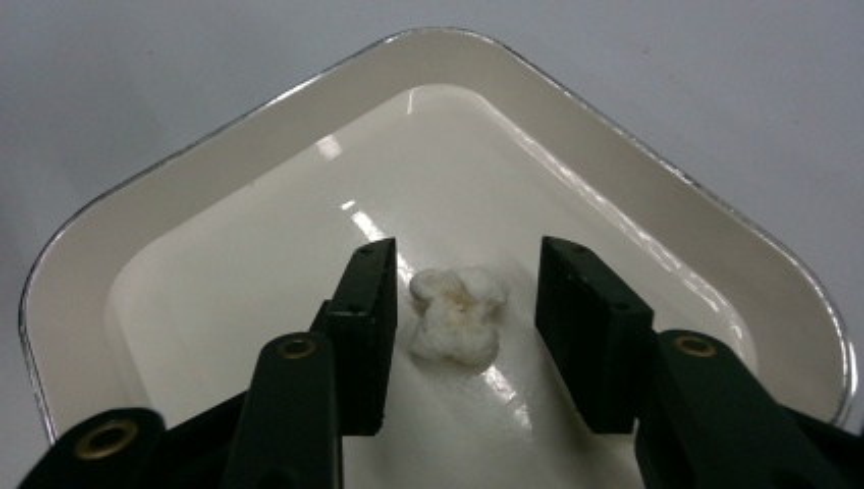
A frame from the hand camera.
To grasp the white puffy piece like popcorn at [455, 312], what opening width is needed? 1.9 centimeters
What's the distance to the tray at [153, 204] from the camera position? 12.8 centimeters
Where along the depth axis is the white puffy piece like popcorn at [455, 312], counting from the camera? 10.3 centimeters
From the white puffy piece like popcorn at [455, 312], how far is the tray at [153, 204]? 9.4 centimeters
